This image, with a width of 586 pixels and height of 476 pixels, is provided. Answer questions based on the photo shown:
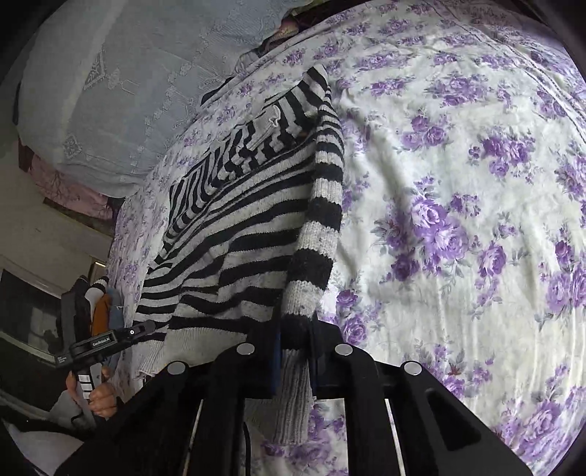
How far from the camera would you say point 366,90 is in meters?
0.205

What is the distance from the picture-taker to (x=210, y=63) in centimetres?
52.8

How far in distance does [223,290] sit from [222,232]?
0.065 m

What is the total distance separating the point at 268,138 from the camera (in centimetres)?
27.3

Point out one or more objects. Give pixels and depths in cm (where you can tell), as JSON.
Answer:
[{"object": "pale blue quilted pillow", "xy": [121, 91]}, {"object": "flowered sheet", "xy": [458, 219], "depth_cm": 11.3}, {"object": "wall", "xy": [45, 235]}, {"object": "sweater", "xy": [234, 234], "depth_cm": 21.8}]

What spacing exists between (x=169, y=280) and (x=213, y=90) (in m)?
0.705

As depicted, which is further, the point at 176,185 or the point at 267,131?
the point at 176,185

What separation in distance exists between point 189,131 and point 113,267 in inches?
27.85

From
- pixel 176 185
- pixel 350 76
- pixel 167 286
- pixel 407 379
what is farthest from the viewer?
pixel 176 185

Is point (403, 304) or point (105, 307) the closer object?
point (403, 304)

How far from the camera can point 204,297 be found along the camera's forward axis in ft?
0.700

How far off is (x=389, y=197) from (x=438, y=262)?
0.198ft

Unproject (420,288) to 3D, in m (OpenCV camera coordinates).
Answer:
(0.074, 0.023, 0.117)

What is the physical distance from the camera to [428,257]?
11.9cm

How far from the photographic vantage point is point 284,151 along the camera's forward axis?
24.7cm

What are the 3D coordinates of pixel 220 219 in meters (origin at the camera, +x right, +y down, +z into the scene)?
(-0.082, -0.033, 0.238)

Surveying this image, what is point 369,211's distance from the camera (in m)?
0.157

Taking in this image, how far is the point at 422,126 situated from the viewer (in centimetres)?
14.9
